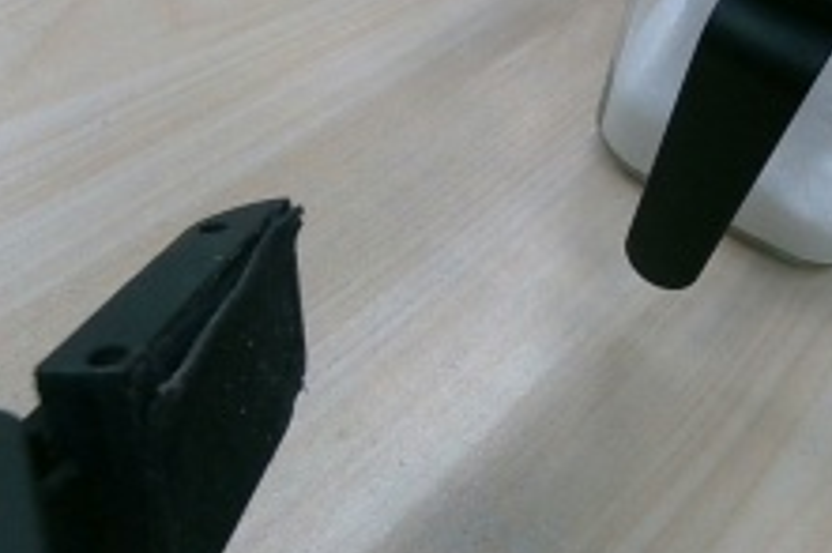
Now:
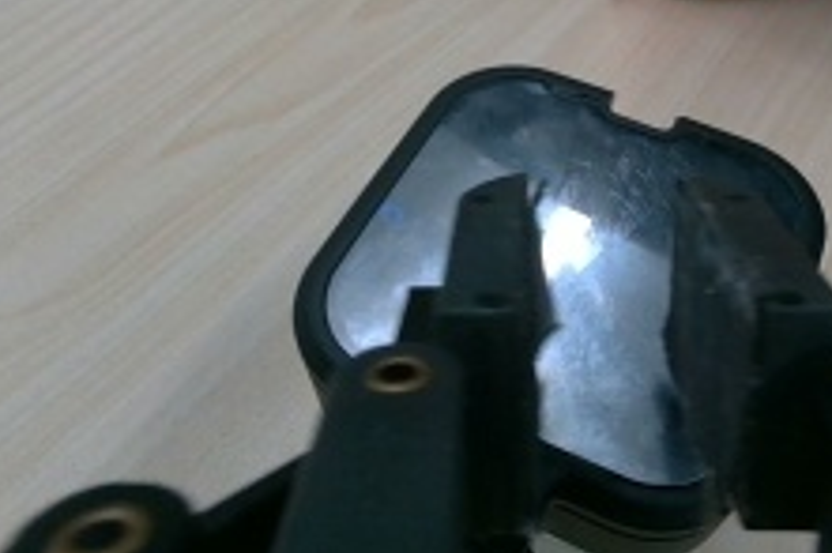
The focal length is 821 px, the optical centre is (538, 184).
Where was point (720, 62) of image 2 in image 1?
out of view
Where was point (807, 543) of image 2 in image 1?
out of view
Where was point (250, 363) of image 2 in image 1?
[497, 31]
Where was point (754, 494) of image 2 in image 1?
on the gripper
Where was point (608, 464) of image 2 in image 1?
out of view
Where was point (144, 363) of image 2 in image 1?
[403, 14]
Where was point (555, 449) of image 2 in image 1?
out of view
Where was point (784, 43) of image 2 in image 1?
out of view
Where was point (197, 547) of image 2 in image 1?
on the gripper
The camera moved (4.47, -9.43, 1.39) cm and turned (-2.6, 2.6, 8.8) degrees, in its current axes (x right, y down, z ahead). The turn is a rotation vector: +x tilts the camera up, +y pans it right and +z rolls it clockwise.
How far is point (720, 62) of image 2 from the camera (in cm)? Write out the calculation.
In image 1: out of view, so can't triangulate
Depth by eye ~ 29.4 cm
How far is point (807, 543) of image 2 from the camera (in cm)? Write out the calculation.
In image 1: out of view, so can't triangulate
Depth by eye ~ 19.0 cm
